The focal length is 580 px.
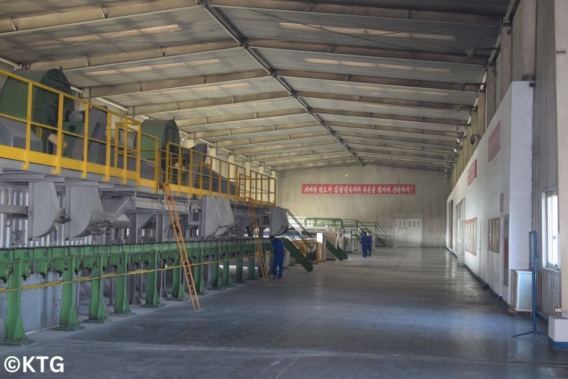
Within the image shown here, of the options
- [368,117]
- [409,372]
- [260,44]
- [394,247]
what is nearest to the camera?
[409,372]

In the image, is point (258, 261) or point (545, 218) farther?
point (258, 261)

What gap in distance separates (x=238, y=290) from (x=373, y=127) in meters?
20.6

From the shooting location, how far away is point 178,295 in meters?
15.2

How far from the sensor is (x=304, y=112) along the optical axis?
3369 centimetres

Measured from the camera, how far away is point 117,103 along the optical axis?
93.7 feet

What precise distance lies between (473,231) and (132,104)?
1740cm

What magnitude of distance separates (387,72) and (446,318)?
12844 millimetres

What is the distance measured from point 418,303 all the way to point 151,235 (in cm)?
792

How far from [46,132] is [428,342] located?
8.12 m

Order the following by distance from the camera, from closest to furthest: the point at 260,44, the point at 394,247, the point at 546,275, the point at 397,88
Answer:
1. the point at 546,275
2. the point at 260,44
3. the point at 397,88
4. the point at 394,247

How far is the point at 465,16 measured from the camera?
53.8 ft

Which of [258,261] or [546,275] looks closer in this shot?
[546,275]

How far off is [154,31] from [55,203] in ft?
40.0

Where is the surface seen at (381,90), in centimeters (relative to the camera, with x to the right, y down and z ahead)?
(447, -455, 2669)

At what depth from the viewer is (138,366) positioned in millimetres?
8086

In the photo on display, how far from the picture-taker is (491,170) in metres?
17.3

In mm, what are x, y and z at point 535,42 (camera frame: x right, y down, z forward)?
(5718, -3350, 13242)

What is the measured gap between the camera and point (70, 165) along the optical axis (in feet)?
31.9

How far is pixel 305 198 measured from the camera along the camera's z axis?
183 ft

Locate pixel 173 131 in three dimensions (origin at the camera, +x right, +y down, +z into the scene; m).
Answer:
(-3.24, -1.70, 17.14)

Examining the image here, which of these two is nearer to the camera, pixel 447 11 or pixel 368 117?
pixel 447 11

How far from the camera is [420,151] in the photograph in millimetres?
42625
